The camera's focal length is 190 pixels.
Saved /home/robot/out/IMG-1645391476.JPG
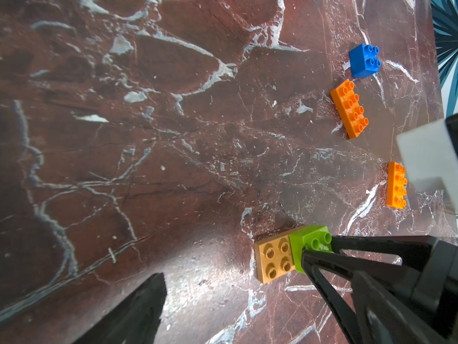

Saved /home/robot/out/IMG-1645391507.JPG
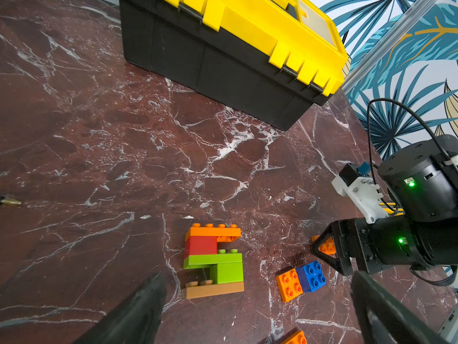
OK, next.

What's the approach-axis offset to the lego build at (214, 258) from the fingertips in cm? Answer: 9.2 centimetres
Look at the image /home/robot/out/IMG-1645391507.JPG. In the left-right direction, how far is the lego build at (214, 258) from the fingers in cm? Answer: Left by 4.9 centimetres
